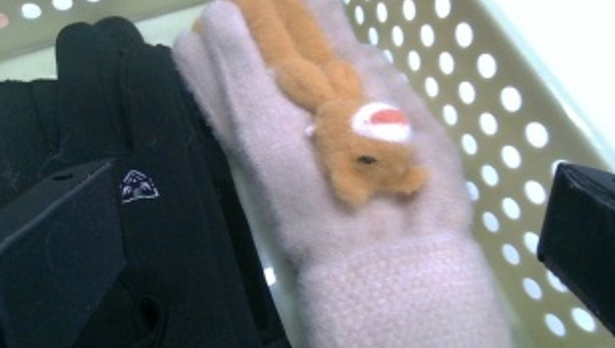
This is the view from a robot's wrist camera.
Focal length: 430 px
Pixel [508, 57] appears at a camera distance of 15.0 centimeters.
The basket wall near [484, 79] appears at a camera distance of 16.2 centimeters.
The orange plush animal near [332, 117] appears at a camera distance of 16.8 centimeters.
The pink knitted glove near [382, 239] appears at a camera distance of 15.9 centimeters.
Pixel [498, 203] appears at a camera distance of 17.5 centimeters.
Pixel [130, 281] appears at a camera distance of 14.5 centimeters.
